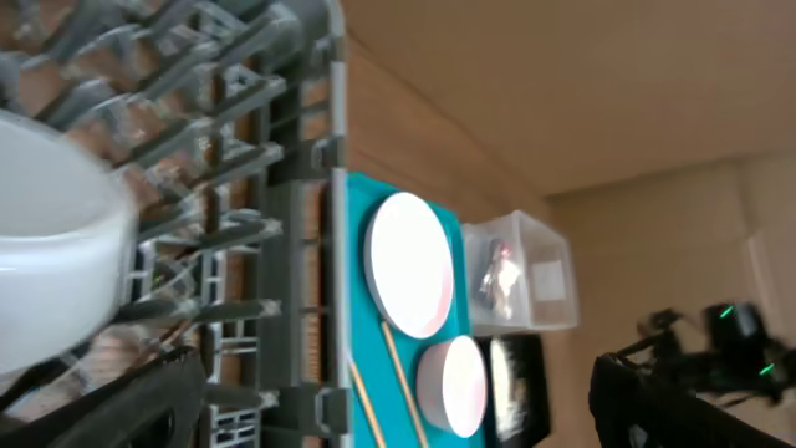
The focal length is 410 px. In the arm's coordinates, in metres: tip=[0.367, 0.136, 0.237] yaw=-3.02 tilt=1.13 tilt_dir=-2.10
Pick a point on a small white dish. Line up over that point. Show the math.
Small white dish: pixel (407, 261)
Going straight down, the gripper lands at: (80, 366)
Error right in the image ≈ 0.336 m
Error up in the image ≈ 0.135 m
Image right, in the arm's axes = (cos(yaw), sin(yaw)) = (cos(-3.02), sin(-3.02)) = (-0.993, -0.121)
Image up, in the arm's axes = (-sin(yaw), cos(yaw)) = (0.121, -0.993)
Move = error right × image right + error up × image up = 0.336 × (-0.993, -0.121) + 0.135 × (0.121, -0.993) = (-0.317, -0.175) m
Target = tip + move = (0.367, 0.136) + (-0.317, -0.175) = (0.050, -0.039) m
Length of the move = √((-0.317)² + (-0.175)²) = 0.362 m
Lined up before the move (within 0.02 m)? 0.362 ≥ 0.02, so no
